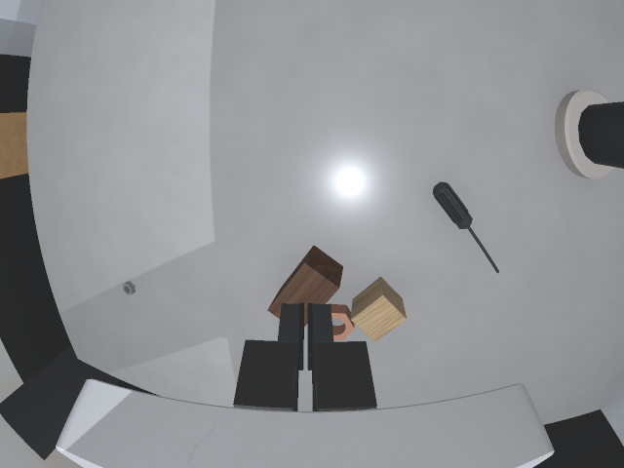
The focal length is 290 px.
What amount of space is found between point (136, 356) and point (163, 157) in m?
0.312

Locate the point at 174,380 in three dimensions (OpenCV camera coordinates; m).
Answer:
(-0.209, 0.222, 0.370)

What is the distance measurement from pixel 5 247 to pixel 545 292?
10.202ft

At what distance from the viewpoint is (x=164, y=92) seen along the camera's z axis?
9.91 inches

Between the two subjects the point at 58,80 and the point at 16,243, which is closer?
the point at 58,80

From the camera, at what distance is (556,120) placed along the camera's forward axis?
0.634 ft

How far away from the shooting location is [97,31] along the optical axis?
240 millimetres

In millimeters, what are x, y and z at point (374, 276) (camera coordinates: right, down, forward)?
(59, 40, 269)

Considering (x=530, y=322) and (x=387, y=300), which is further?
(x=530, y=322)

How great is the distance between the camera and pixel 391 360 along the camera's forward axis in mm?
293

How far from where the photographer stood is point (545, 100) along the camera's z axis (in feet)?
0.632

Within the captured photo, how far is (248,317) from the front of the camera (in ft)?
1.008

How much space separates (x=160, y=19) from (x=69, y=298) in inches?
17.88

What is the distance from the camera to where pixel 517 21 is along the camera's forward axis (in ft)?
0.574

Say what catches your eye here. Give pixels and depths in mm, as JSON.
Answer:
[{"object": "block", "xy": [309, 283], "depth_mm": 232}, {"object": "nut", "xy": [345, 316], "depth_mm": 267}, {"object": "screwdriver", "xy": [457, 212], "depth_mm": 224}]

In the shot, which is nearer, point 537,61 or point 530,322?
point 537,61

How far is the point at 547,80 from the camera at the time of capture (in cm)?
18.6

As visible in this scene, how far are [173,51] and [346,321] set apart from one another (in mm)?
326
